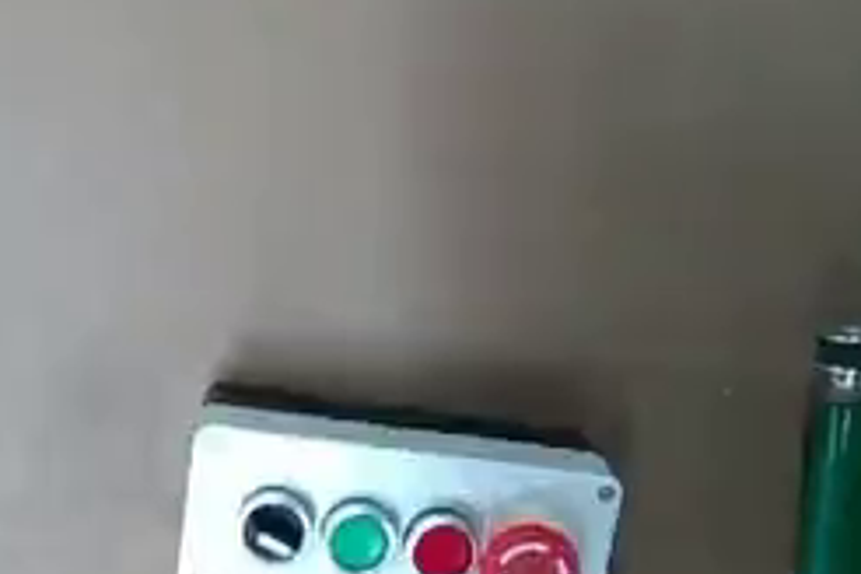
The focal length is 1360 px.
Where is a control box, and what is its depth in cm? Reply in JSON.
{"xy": [334, 512], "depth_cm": 52.9}
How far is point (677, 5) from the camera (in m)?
0.557
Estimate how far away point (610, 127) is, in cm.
56.9
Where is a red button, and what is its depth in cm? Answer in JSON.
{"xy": [526, 572], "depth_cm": 52.0}
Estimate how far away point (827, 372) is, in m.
0.538
